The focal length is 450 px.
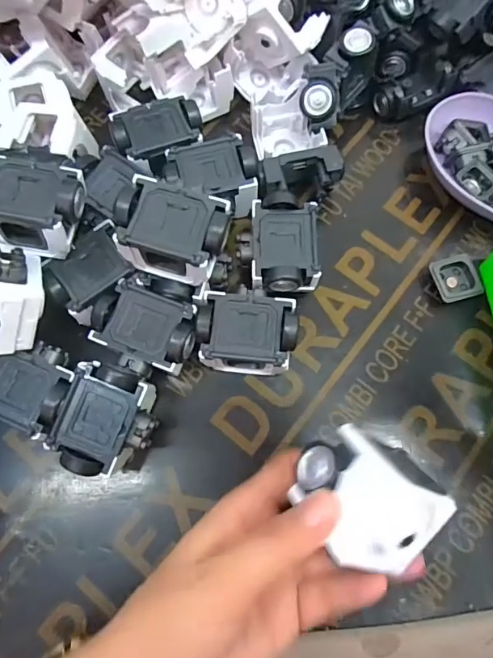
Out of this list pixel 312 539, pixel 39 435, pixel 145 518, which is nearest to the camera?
pixel 312 539

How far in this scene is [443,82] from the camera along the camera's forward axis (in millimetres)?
348

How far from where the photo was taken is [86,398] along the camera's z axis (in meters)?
0.261

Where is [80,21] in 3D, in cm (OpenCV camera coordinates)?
(-12.4, -22.9, 33.5)

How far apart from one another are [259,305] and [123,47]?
24.1 centimetres

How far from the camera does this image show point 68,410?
0.259 m

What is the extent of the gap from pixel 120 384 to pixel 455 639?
0.778 feet

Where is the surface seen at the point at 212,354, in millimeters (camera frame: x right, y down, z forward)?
(-20, 15, 266)

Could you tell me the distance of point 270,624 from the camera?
0.671 ft

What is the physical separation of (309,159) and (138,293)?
148 millimetres

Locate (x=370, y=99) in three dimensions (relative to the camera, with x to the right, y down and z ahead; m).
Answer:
(0.098, -0.182, 0.356)

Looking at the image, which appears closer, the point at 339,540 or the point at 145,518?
the point at 339,540

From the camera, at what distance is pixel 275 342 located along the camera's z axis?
27.0 centimetres

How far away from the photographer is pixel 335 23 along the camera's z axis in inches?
12.98

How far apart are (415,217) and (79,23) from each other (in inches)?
11.41

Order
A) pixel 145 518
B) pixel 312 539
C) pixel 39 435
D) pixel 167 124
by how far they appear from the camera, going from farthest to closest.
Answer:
pixel 167 124 → pixel 145 518 → pixel 39 435 → pixel 312 539

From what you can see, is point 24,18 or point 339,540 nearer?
point 339,540

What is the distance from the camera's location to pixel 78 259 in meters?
0.289

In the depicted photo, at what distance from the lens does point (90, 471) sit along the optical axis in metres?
0.253

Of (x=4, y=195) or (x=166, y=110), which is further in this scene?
(x=166, y=110)

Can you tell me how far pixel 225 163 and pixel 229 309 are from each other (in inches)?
4.17

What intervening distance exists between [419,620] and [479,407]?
0.135 meters

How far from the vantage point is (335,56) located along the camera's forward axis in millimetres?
310
